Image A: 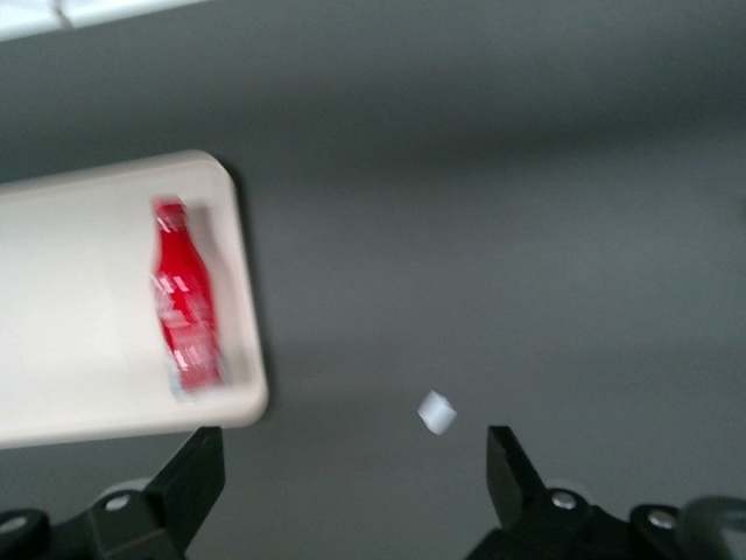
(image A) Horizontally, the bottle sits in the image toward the left.
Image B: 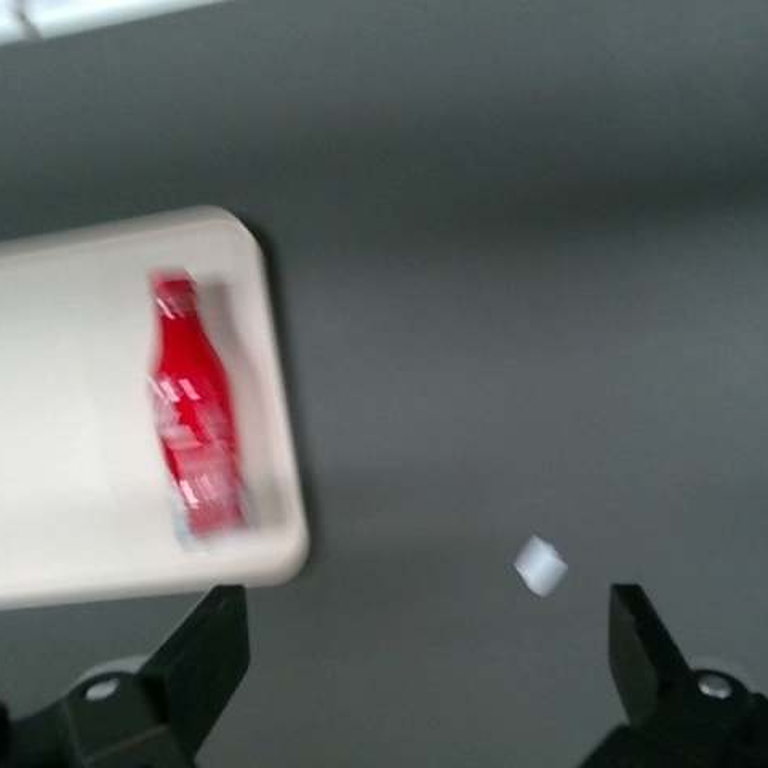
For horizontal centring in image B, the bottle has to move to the right.
